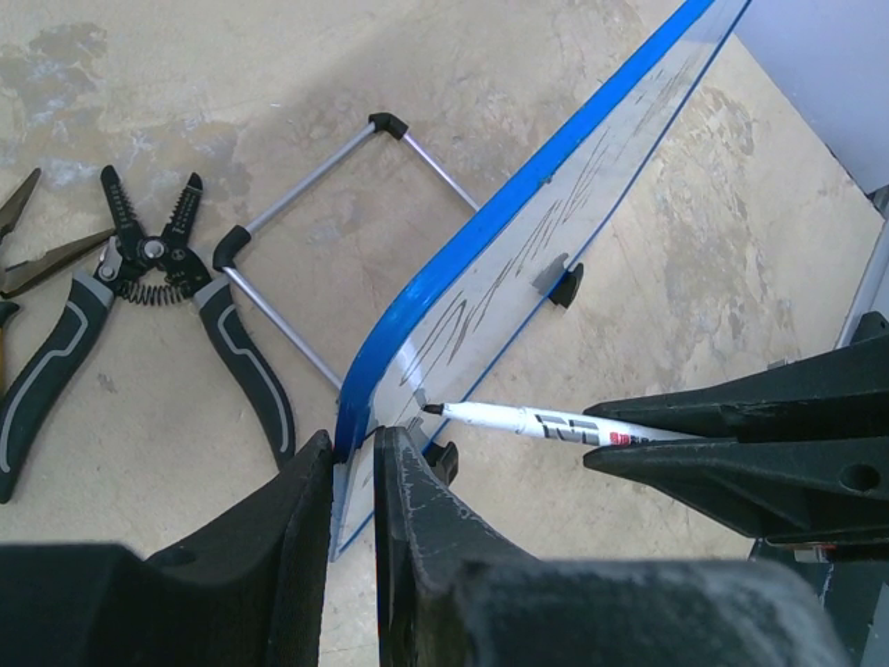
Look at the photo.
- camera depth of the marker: 20.4 cm
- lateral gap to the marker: right: 5.6 cm
